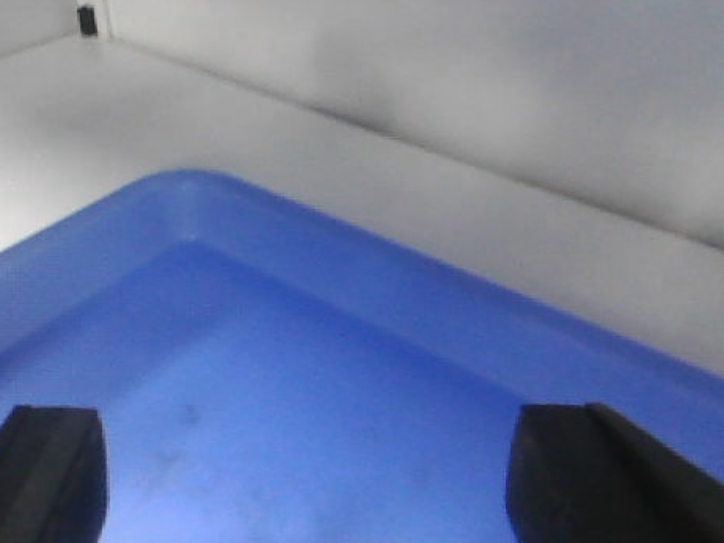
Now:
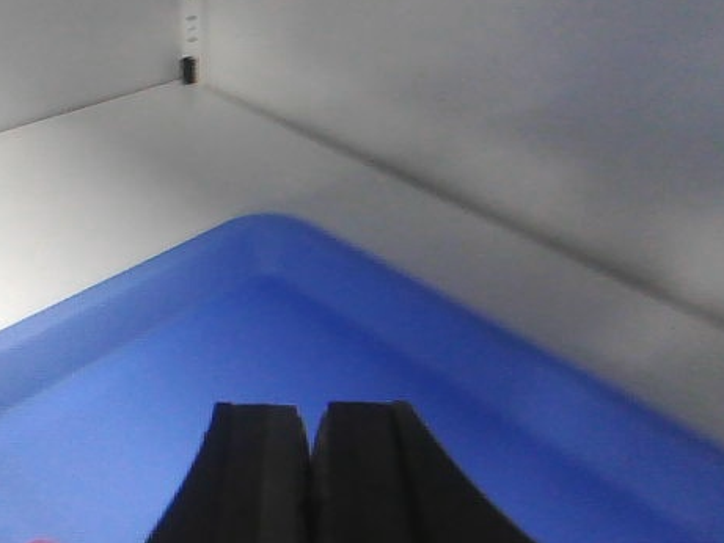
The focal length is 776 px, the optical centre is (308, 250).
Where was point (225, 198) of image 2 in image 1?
[134, 160]
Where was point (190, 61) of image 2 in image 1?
[87, 11]
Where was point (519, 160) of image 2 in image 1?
[478, 85]
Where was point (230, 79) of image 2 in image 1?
[135, 28]
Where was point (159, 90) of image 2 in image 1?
[53, 45]
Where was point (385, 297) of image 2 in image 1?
[333, 258]
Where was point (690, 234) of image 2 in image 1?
[688, 151]
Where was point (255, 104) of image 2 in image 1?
[167, 53]
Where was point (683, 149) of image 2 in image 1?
[675, 47]
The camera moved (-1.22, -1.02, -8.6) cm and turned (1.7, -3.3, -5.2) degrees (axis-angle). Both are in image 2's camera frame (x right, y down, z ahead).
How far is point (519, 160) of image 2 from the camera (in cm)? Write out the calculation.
In image 1: (478, 85)
Lens distortion: small
Corrected for the turn = (478, 85) rotated by (-1.7, 3.3, 5.2) degrees = (538, 125)
Parallax in y = 125 - 160 = -35 px
Pixels from centre = 125 - 250 = -125 px
Depth = (focal length * move down - pixels from centre * move ahead) / parallax = (776 * (-1.02) - (-125) * (-8.6)) / (-35) = (-791.52 - 1075) / (-35) = -1866.52 / (-35) = 53.3 cm
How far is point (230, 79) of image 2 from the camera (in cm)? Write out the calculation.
In image 1: (135, 28)
Lens distortion: small
Corrected for the turn = (135, 28) rotated by (-1.7, 3.3, 5.2) degrees = (202, 42)
Parallax in y = 42 - 79 = -37 px
Pixels from centre = 42 - 250 = -208 px
Depth = (focal length * move down - pixels from centre * move ahead) / parallax = (776 * (-1.02) - (-208) * (-8.6)) / (-37) = (-791.52 - 1788.8) / (-37) = -2580.32 / (-37) = 69.7 cm
